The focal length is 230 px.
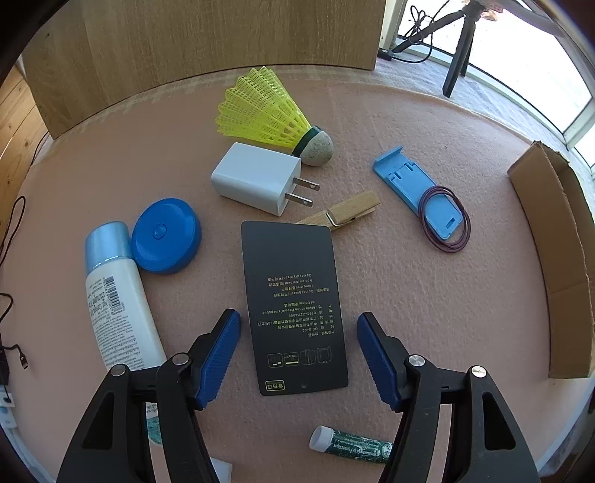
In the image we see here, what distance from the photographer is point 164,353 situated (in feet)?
0.336

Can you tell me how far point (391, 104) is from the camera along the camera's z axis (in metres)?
0.188

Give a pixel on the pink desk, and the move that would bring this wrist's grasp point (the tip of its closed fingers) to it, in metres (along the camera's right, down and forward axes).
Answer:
(427, 297), offset (0.083, -0.006, -0.003)

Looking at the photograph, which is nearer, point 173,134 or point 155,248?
point 155,248

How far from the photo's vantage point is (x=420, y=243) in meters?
0.139

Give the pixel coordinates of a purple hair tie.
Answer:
(446,219)

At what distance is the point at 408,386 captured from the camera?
6.4cm

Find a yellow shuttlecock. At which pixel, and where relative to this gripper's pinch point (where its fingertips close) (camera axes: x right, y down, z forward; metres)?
[267, 111], offset (-0.019, -0.124, -0.007)

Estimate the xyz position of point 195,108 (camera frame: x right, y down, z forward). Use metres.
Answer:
(-0.103, -0.145, 0.179)

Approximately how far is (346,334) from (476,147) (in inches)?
9.69

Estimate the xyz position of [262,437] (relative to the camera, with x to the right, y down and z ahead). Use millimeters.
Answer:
(-21, 107, 99)

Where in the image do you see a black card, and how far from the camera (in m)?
(293, 308), 0.117 m

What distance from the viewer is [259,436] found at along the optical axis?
9.9 cm

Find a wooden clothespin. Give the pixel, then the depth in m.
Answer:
(345, 213), 0.130 m

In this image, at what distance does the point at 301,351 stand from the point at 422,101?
285mm

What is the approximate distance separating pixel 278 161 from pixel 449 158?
16.3 centimetres

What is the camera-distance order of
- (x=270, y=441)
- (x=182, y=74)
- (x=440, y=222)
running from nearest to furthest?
(x=270, y=441) < (x=440, y=222) < (x=182, y=74)

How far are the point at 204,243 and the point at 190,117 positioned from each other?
13.8cm

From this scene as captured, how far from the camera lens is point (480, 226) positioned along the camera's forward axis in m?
0.147

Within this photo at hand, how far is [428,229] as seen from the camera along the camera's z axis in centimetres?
13.9

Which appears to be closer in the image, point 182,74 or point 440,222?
point 440,222

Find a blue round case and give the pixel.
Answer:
(165, 236)

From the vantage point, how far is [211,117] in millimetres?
172
